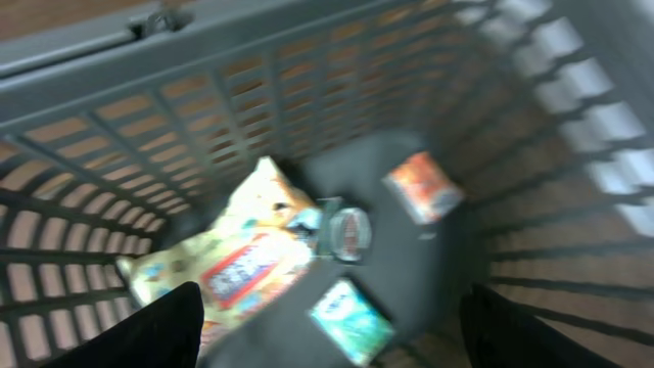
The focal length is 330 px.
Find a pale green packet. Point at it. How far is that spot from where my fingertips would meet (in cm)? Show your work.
Where the fingertips would meet: pixel (326, 301), depth ≈ 9.5 cm
Pale green packet: pixel (360, 330), depth ≈ 33.7 cm
Forward = object depth - fingertip depth = 33.7 - 9.5 = 24.2 cm
Right of the fingertips ≈ 3.2 cm
Down from the fingertips ≈ 11.5 cm
Total distance = √(forward² + right² + down²) = √(24.2² + 3.2² + 11.5²) = 27.0 cm
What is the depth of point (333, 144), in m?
0.390
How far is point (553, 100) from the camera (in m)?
0.255
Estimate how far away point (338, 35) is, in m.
0.220
